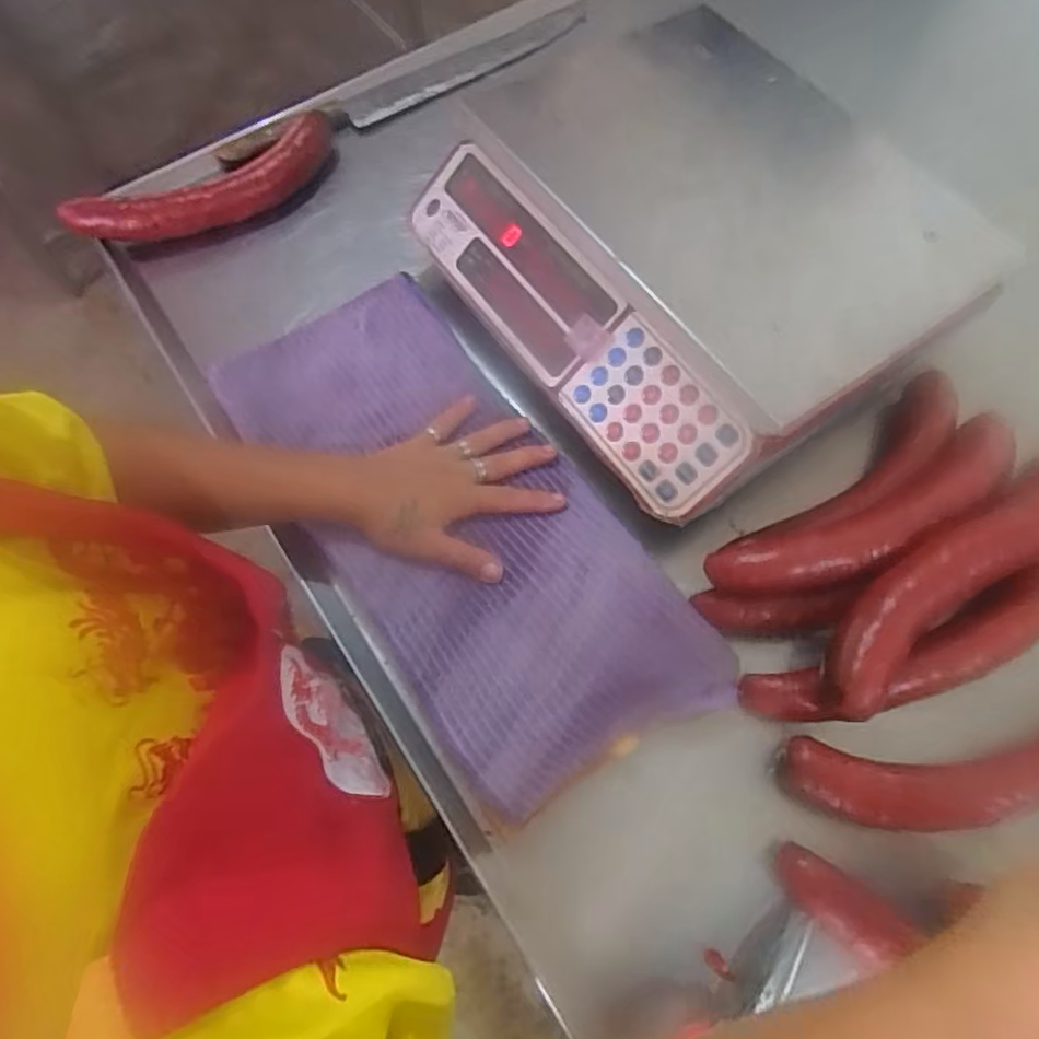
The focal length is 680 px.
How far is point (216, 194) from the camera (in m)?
0.604
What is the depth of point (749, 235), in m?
0.479
